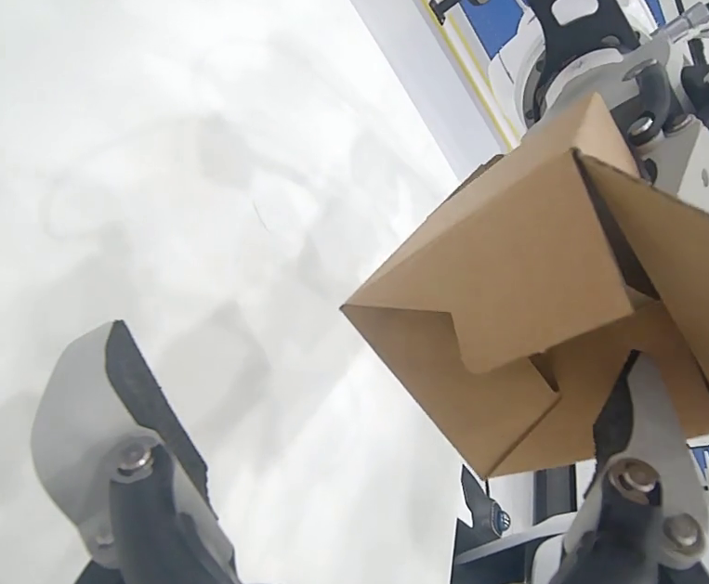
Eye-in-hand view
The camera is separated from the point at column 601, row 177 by 0.084 meters.
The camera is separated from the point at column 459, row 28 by 2.656 meters.
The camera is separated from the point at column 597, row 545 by 0.064 meters.
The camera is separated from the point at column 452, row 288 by 0.107 meters.
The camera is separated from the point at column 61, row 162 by 0.223 meters.
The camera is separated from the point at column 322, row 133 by 0.401 meters.
